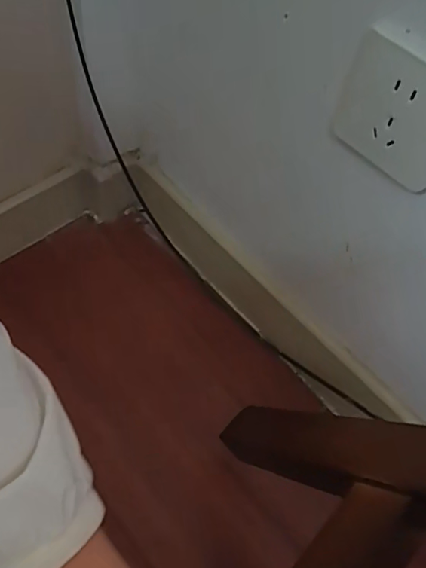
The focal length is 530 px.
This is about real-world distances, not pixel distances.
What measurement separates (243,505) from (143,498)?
117 millimetres

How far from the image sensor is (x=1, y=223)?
65.0 cm

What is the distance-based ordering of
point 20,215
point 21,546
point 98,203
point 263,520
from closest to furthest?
1. point 21,546
2. point 263,520
3. point 20,215
4. point 98,203

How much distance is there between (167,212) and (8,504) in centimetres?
47.1

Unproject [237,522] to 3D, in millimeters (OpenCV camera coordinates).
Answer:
(26, 266, 580)

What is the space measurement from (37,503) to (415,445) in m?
0.20

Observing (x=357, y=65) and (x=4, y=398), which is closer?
(x=4, y=398)

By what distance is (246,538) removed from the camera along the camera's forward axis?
0.57 metres

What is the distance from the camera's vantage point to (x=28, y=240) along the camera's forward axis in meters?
0.70

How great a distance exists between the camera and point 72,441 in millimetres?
302

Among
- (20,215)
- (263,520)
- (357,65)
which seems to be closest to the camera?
(357,65)

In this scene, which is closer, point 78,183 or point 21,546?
point 21,546

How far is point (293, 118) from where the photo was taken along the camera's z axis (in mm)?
494

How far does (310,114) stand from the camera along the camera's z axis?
0.48 meters

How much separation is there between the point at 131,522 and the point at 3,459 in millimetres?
372

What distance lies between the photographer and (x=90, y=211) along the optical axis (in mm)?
740

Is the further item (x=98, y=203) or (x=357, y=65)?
(x=98, y=203)

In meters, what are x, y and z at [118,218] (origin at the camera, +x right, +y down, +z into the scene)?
(-0.137, -0.094, 0.753)

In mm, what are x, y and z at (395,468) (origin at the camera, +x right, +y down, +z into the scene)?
(96, 99, 289)

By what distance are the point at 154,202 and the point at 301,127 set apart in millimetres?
237

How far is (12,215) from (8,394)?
44.1cm

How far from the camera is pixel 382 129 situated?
0.40 meters

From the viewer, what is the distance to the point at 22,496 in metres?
0.26
